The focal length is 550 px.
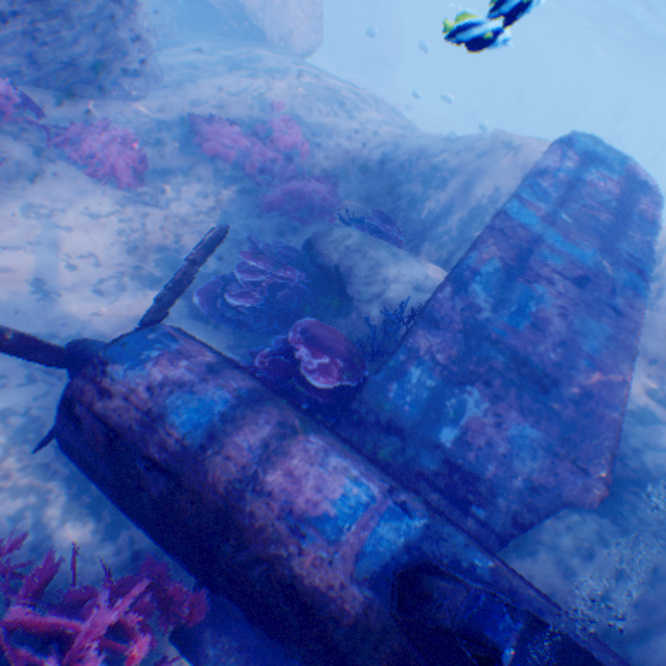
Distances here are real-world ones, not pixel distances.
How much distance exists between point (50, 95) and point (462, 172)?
7.66m

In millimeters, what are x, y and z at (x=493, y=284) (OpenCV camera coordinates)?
(1927, -588, 6342)

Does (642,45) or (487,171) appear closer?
(487,171)

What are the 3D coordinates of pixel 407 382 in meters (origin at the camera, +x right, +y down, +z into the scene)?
(0.81, 0.50, 5.81)

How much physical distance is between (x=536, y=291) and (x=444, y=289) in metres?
1.12

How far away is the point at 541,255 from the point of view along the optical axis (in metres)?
6.54

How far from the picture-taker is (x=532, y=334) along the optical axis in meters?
6.07

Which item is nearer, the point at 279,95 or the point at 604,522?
the point at 604,522

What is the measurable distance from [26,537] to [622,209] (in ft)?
24.0

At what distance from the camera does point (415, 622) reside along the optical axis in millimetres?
3589

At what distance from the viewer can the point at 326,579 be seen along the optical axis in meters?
3.88

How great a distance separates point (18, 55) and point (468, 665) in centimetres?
1045

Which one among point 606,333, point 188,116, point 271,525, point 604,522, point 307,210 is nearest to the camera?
point 271,525

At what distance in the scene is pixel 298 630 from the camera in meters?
4.03

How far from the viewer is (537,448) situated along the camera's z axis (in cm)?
552

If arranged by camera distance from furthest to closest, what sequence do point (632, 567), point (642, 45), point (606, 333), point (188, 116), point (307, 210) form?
point (642, 45), point (188, 116), point (307, 210), point (606, 333), point (632, 567)

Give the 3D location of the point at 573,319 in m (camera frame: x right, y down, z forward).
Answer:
(2.85, -0.17, 6.16)

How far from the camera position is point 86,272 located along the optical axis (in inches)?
301

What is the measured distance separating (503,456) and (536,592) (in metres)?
1.60

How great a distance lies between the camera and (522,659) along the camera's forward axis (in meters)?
4.05

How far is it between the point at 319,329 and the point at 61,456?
2638 mm

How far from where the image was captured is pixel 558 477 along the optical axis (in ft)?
17.7

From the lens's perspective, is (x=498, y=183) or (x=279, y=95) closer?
(x=498, y=183)
